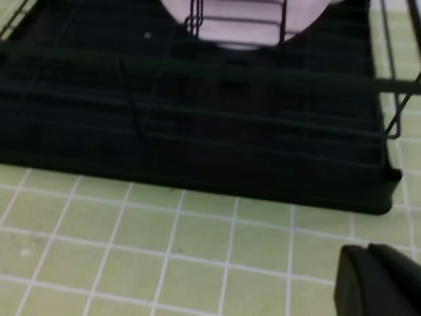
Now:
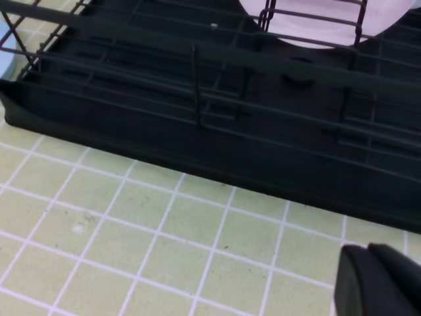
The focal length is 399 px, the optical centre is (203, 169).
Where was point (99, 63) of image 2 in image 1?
[33, 83]
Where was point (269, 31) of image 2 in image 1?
[199, 37]
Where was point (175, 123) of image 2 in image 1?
[118, 134]
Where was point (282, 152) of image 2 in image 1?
[226, 151]
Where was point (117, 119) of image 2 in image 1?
[57, 137]
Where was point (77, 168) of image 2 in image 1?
[20, 191]
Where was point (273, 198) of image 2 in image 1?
[221, 197]
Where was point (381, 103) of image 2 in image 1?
[313, 95]
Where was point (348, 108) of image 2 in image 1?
[284, 103]
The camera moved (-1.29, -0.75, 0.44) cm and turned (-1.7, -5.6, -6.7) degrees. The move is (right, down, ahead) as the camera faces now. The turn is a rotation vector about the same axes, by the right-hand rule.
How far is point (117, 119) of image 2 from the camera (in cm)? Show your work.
Same point in image 1: (57, 137)
Lens distortion: small
Corrected for the turn = (57, 137) rotated by (1.7, 5.6, 6.7) degrees = (105, 112)
Shift in x = 105 − 117 = -12 px
Pixels from centre = 105 − 203 = -98 px
Depth = (focal length × move right − pixels from centre × move ahead) ÷ shift = (399 × (-1.29) − (-98) × 0.44) ÷ (-12) = (-514.71 − (-43.12)) ÷ (-12) = -471.59 ÷ (-12) = 39.3 cm
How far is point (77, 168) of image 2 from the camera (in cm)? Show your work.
Same point in image 1: (20, 191)
Lens distortion: small
Corrected for the turn = (20, 191) rotated by (1.7, 5.6, 6.7) degrees = (65, 160)
Shift in x = 65 − 77 = -12 px
Pixels from centre = 65 − 203 = -138 px
Depth = (focal length × move right − pixels from centre × move ahead) ÷ shift = (399 × (-1.29) − (-138) × 0.44) ÷ (-12) = (-514.71 − (-60.72)) ÷ (-12) = -453.99 ÷ (-12) = 37.8 cm
